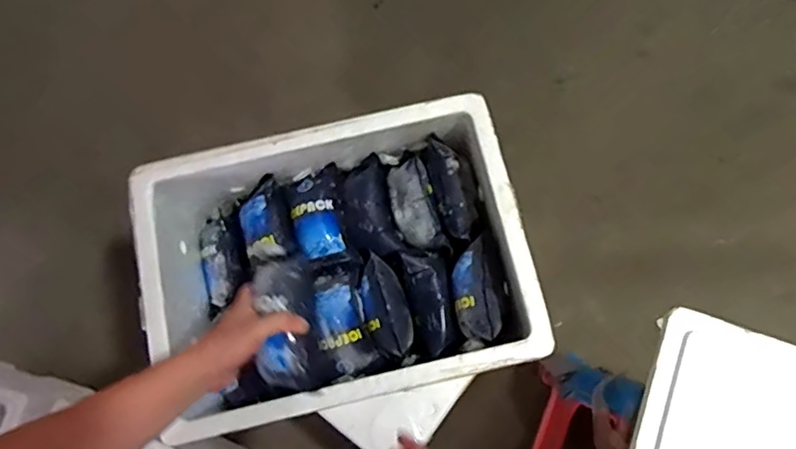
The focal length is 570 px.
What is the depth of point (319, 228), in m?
0.829
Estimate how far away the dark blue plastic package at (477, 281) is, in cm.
80.1
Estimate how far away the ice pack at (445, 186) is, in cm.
84.6
